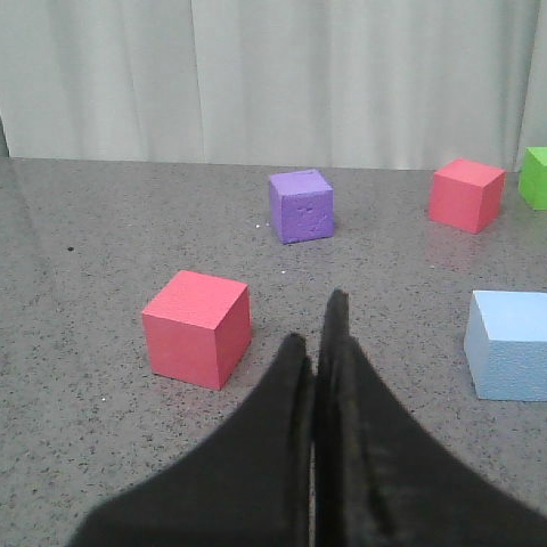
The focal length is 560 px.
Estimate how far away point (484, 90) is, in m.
0.739
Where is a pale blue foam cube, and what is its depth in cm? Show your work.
Location: (519, 341)
Edge pixels: (517, 399), (520, 292)
Size in pixels = √((520 − 517)² + (399 − 292)²) = 107 px
Physical size ≈ 8.1 cm
Depth = focal length × physical size / size in pixels = 560 × 8.1 / 107 = 42.4 cm
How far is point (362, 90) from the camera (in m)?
0.749
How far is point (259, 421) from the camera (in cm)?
8.3
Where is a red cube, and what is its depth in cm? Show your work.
Location: (196, 321)
Edge pixels: (184, 381), (207, 275)
Size in pixels = √((207 − 184)² + (381 − 275)²) = 108 px
Physical size ≈ 8.3 cm
Depth = focal length × physical size / size in pixels = 560 × 8.3 / 108 = 43.0 cm
